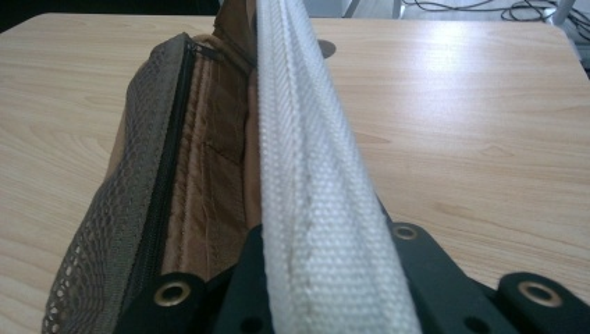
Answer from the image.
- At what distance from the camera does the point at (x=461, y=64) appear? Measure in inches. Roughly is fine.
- 11 inches
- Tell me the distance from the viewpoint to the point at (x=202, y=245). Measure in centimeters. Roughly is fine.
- 11 centimeters
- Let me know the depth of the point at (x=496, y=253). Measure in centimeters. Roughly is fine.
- 17 centimeters
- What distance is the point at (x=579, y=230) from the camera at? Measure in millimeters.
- 171 millimeters
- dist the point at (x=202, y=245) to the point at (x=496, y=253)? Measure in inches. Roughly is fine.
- 6 inches
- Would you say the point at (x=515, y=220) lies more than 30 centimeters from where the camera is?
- no
